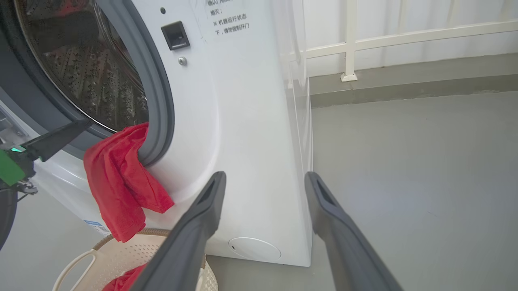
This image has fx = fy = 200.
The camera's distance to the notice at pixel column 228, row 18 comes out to 14.5 centimetres.
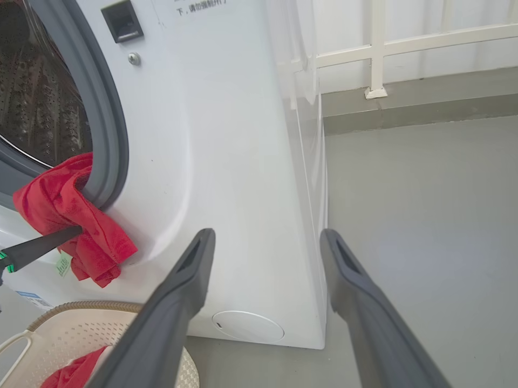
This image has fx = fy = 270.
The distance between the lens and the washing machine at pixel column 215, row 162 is 19.4 centimetres.
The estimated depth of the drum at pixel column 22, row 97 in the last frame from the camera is 46.6 centimetres.
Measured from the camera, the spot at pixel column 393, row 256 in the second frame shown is 48.7 centimetres away.
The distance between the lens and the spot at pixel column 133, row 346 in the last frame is 5.7 centimetres.
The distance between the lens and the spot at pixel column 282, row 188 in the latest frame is 19.7 centimetres.
